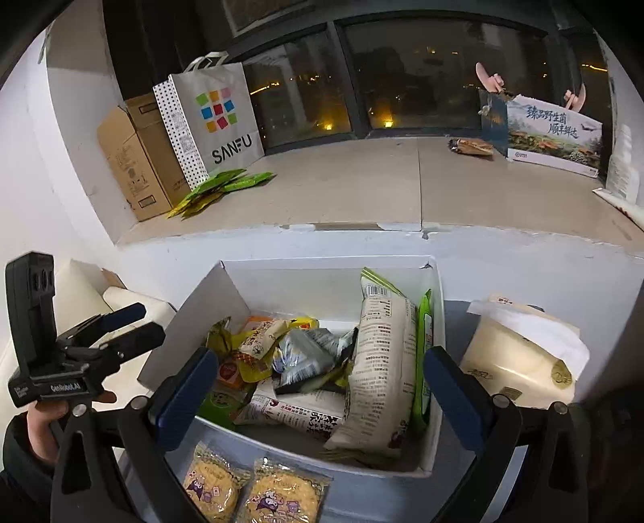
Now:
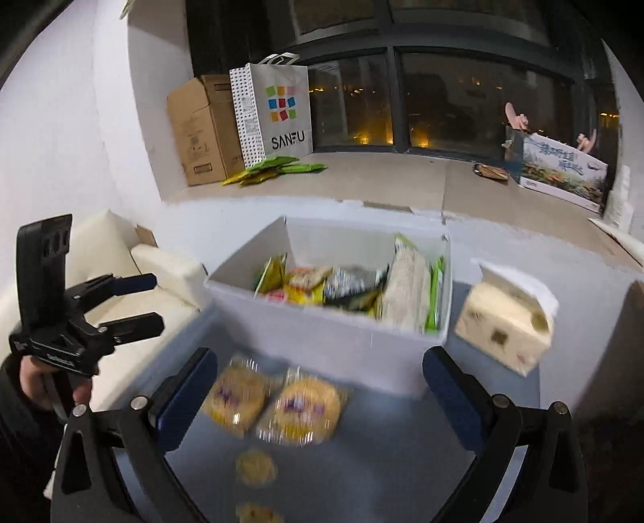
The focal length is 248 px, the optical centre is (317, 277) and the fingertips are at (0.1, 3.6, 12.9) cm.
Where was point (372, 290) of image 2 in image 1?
[332, 369]
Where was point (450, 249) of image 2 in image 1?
[437, 277]
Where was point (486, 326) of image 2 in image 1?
[494, 383]
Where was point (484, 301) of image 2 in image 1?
[490, 354]
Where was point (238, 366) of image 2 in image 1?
[204, 456]
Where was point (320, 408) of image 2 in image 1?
[294, 506]
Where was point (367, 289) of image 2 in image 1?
[324, 370]
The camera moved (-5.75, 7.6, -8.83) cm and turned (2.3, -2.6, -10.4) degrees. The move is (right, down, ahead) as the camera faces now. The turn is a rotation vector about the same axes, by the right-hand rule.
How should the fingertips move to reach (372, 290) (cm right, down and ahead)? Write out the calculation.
Same point in image 1: (332, 369)
Lens distortion: small
Corrected for the turn = (332, 369) rotated by (-2.3, 2.6, 10.4) degrees = (325, 383)
Parallax in y = 383 − 290 = 93 px
Pixels from centre = 383 − 277 = 106 px
Depth = (focal length × move down − pixels from centre × move ahead) ÷ parallax = (248 × 7.6 − 106 × (-8.83)) ÷ 93 = (1884.8 − (-935.98)) ÷ 93 = 2820.78 ÷ 93 = 30.3 cm
Right of the camera = (x − centre x) × depth ÷ focal length = (372 − 317) × 30.3 ÷ 248 = 6.7 cm
Down from the camera = (y − centre y) × depth ÷ focal length = (290 − 277) × 30.3 ÷ 248 = 1.6 cm
Offset = (right, down, depth) − fingertips = (6.7, 1.6, 30.3) − (0.1, 3.6, 12.9) = (6.6, -2.0, 17.4) cm
Would the fingertips close on that exact spot? no
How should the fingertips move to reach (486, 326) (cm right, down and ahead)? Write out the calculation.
Same point in image 1: (494, 383)
Lens distortion: too large to triangulate
Depth ≈ 25.5 cm
Right of the camera ≈ 21.3 cm
Down from the camera ≈ 6.2 cm
Offset = (right, down, depth) − fingertips = (21.3, 6.2, 25.5) − (0.1, 3.6, 12.9) = (21.2, 2.6, 12.6) cm
Would the fingertips close on that exact spot? no
